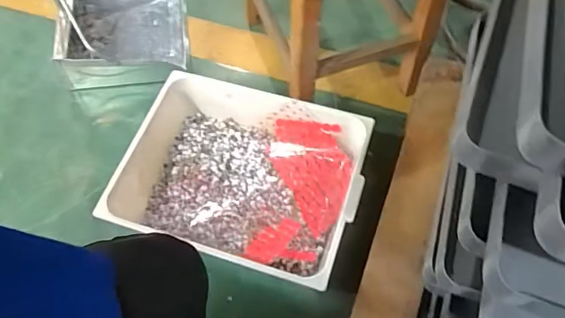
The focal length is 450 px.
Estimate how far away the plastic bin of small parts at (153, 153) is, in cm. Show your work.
Opposite edges: (133, 137), (357, 211)
Actual size ~ 39.0 cm
Size in the image = sqrt((357 - 133)**2 + (211 - 137)**2) = 236 px
Distance = focal length * actual size / size in the image = 450 * 39.0 / 236 = 74.4 cm
